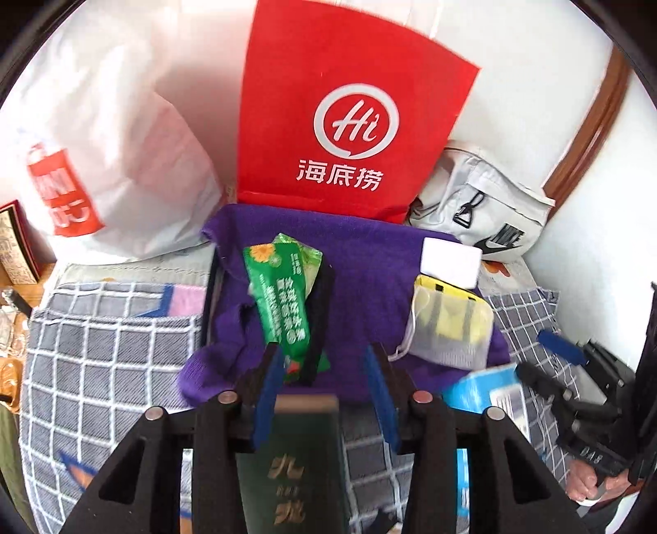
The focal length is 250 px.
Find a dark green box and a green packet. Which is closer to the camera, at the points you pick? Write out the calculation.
Dark green box: pixel (296, 460), depth ~ 12.8 cm
Green packet: pixel (279, 296), depth ~ 22.1 cm
Depths: 12.8 < 22.1
Answer: dark green box
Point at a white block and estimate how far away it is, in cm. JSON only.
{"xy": [452, 261], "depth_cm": 28.1}
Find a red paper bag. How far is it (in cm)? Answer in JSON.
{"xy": [349, 103], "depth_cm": 18.9}
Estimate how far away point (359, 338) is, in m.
0.252
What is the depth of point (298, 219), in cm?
28.7
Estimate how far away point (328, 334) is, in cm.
24.5
